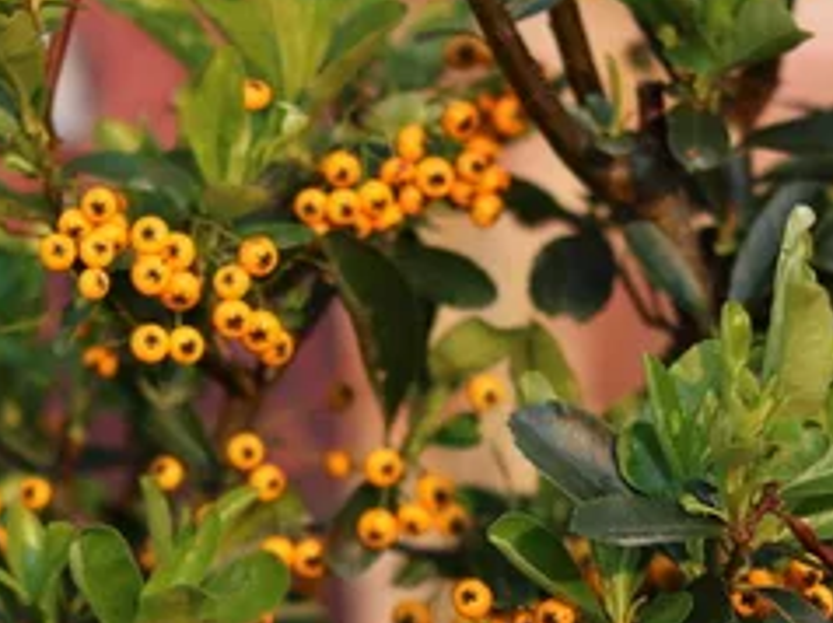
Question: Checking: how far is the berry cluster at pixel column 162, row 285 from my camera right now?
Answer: 91.1 centimetres

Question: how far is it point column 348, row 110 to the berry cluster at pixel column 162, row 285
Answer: 7.5 centimetres

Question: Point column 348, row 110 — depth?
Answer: 96.0 centimetres

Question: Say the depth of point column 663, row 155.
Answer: 95.1 centimetres

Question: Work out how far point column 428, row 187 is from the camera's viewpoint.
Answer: 94.0 centimetres

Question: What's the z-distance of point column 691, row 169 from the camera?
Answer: 93.0 centimetres

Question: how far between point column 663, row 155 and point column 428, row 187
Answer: 5.2 centimetres

